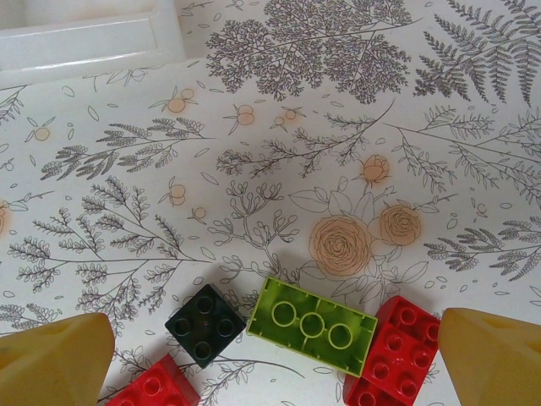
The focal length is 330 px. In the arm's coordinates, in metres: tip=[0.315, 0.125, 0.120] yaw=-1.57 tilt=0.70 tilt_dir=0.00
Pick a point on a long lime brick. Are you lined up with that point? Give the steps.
Long lime brick: pixel (319, 329)
Going straight down, the gripper lands at: (274, 310)
Offset right in the image ≈ 0.024 m
Offset up in the image ≈ -0.010 m
Image right, in the arm's axes = (cos(yaw), sin(yaw)) = (cos(-1.57), sin(-1.57)) = (0.001, -1.000)
Image up, in the arm's axes = (-sin(yaw), cos(yaw)) = (1.000, 0.001)
Move = offset right · image right + offset up · image up = 0.024 · (0.001, -1.000) + (-0.010) · (1.000, 0.001) = (-0.010, -0.024) m
New position = tip + move = (0.315, 0.125) + (-0.010, -0.024) = (0.305, 0.101) m
Distance to move = √((-0.010)² + (-0.024)²) = 0.026 m
Lined up (within 0.02 m)? 0.026 ≥ 0.02, so no
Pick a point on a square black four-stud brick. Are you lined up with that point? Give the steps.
Square black four-stud brick: pixel (205, 325)
Going straight down, the gripper lands at: (274, 310)
Offset right in the image ≈ -0.036 m
Offset up in the image ≈ -0.006 m
Image right, in the arm's axes = (cos(yaw), sin(yaw)) = (cos(-1.57), sin(-1.57)) = (0.001, -1.000)
Image up, in the arm's axes = (-sin(yaw), cos(yaw)) = (1.000, 0.001)
Move = offset right · image right + offset up · image up = -0.036 · (0.001, -1.000) + (-0.006) · (1.000, 0.001) = (-0.006, 0.036) m
New position = tip + move = (0.315, 0.125) + (-0.006, 0.036) = (0.309, 0.161) m
Distance to move = √((-0.006)² + 0.036²) = 0.036 m
Lined up (within 0.02 m)? 0.036 ≥ 0.02, so no
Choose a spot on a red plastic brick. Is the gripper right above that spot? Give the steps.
Red plastic brick: pixel (402, 351)
Going straight down, the gripper lands at: (274, 310)
Offset right in the image ≈ 0.068 m
Offset up in the image ≈ -0.022 m
Image right, in the arm's axes = (cos(yaw), sin(yaw)) = (cos(-1.57), sin(-1.57)) = (0.001, -1.000)
Image up, in the arm's axes = (-sin(yaw), cos(yaw)) = (1.000, 0.001)
Move = offset right · image right + offset up · image up = 0.068 · (0.001, -1.000) + (-0.022) · (1.000, 0.001) = (-0.022, -0.068) m
New position = tip + move = (0.315, 0.125) + (-0.022, -0.068) = (0.293, 0.057) m
Distance to move = √((-0.022)² + (-0.068)²) = 0.071 m
Lined up (within 0.02 m)? 0.071 ≥ 0.02, so no
